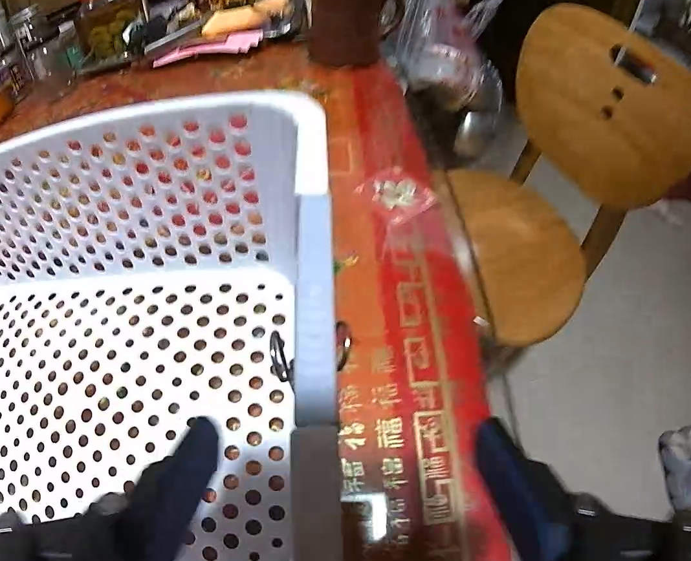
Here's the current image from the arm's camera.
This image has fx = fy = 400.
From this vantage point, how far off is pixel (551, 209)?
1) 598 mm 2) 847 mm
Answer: 2) 847 mm
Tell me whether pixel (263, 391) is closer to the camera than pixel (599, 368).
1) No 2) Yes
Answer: 2) Yes
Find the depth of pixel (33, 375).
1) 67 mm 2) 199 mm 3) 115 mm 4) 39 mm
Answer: 2) 199 mm
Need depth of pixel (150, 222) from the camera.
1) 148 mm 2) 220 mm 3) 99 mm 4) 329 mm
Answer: 2) 220 mm
